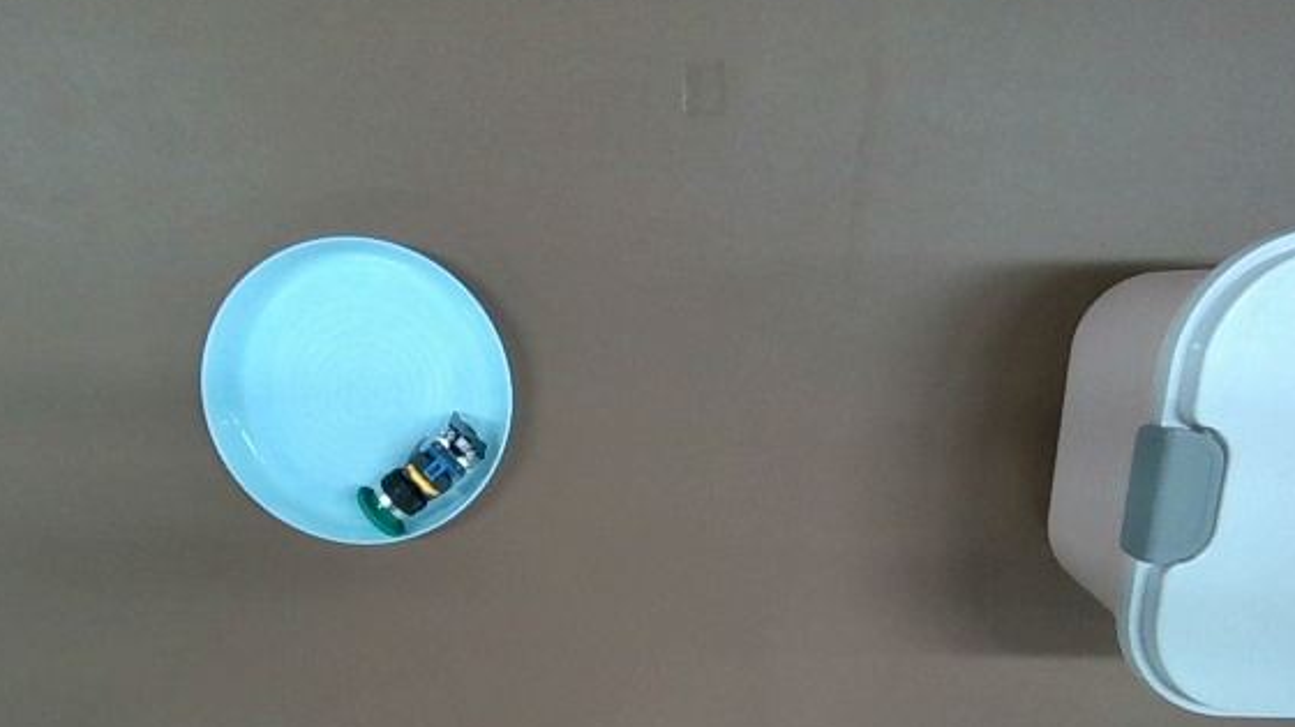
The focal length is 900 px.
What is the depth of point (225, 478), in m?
0.567
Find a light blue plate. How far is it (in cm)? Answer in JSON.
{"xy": [349, 345], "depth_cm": 54.3}
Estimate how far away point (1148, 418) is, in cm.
41.7
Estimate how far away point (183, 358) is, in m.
0.547
